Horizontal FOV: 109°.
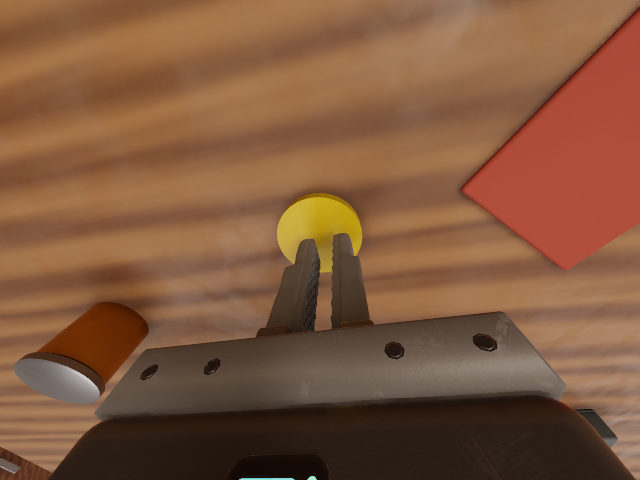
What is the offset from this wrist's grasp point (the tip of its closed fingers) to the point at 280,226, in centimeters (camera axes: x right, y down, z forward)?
(-3.2, -1.5, 0.5)

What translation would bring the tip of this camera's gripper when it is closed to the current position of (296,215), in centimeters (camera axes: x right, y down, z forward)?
(-2.0, -2.2, 0.0)

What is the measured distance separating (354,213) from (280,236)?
54mm

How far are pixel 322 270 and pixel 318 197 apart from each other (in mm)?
58

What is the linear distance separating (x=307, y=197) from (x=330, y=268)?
2.25 inches

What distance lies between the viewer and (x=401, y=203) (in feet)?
0.511

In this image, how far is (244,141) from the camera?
142mm

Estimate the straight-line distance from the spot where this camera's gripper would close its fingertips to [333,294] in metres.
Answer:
0.058

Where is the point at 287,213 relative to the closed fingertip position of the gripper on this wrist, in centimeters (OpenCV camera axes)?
(-2.6, -2.4, 0.0)

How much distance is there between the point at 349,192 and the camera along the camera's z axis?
154 mm

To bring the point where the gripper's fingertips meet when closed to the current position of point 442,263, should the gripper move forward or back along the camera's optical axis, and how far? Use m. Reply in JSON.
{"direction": "forward", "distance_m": 0.023}

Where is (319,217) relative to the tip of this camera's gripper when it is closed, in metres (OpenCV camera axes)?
(-0.005, -0.021, 0.000)

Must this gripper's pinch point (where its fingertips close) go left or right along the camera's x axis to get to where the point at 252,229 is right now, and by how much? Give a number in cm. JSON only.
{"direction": "left", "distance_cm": 5.5}

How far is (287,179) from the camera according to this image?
152 millimetres

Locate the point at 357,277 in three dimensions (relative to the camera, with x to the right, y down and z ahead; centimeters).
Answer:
(1.7, 1.7, 10.5)

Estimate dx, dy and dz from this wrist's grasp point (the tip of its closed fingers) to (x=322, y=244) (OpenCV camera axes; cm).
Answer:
(-0.3, -0.3, 1.0)

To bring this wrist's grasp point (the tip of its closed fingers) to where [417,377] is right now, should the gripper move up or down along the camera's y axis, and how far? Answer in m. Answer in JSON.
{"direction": "down", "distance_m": 0.024}

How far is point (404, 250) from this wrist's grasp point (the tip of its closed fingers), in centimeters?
6.2

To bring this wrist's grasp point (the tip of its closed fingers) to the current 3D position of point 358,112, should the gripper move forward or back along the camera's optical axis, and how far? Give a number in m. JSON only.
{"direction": "back", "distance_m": 0.023}

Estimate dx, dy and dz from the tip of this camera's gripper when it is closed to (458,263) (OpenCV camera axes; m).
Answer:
(0.102, 0.012, 0.022)
